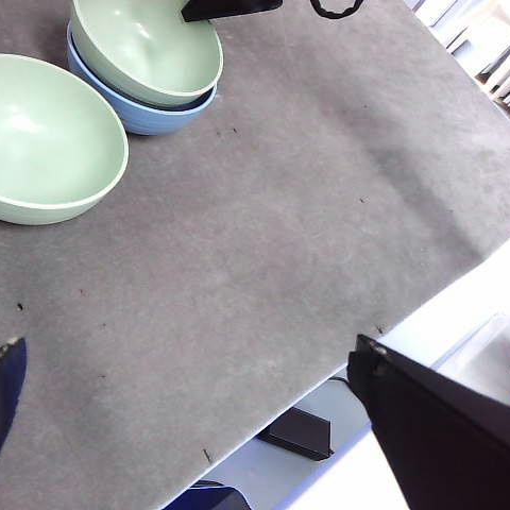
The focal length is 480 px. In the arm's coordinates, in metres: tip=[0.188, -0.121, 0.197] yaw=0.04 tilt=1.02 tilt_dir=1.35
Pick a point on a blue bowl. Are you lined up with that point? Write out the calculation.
Blue bowl: pixel (141, 119)
Going straight down, the gripper lands at: (62, 478)
Gap right in the image ~ 0.017 m
Gap up in the image ~ 0.270 m
Image right, in the arm's axes = (cos(yaw), sin(yaw)) = (cos(0.04), sin(0.04)) = (0.999, 0.040)
Image up, in the arm's axes = (-sin(yaw), cos(yaw)) = (-0.040, 0.999)
Move = gap right * image right + gap up * image up = 0.017 * (0.999, 0.040) + 0.270 * (-0.040, 0.999) = (0.006, 0.270) m
New position = tip + move = (0.188, -0.121) + (0.006, 0.270) = (0.194, 0.149) m
Length of the move = sqrt(0.006**2 + 0.270**2) = 0.270 m
Lined up (within 0.02 m)? 0.270 >= 0.02, so no
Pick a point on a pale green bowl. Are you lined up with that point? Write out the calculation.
Pale green bowl: pixel (23, 140)
Going straight down, the gripper lands at: (62, 478)
Gap right in the image ~ -0.068 m
Gap up in the image ~ 0.240 m
Image right, in the arm's axes = (cos(yaw), sin(yaw)) = (cos(0.04), sin(0.04)) = (0.999, 0.040)
Image up, in the arm's axes = (-sin(yaw), cos(yaw)) = (-0.040, 0.999)
Move = gap right * image right + gap up * image up = -0.068 * (0.999, 0.040) + 0.240 * (-0.040, 0.999) = (-0.078, 0.237) m
New position = tip + move = (0.188, -0.121) + (-0.078, 0.237) = (0.110, 0.116) m
Length of the move = sqrt((-0.078)**2 + 0.237**2) = 0.250 m
Lined up (within 0.02 m)? 0.250 >= 0.02, so no
